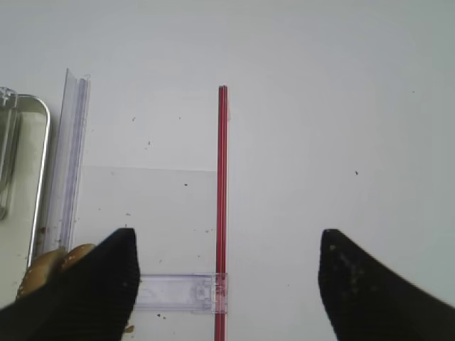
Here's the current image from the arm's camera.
How much should the hand move in the plane at right angles to the fingers to point right at the red strip @ (220,317)? Answer in mm.
left 8; down 204
How far ahead of the fingertips is the red strip @ (220,317), measured along the gripper's pointing direction? Answer in mm. Just the number.
170
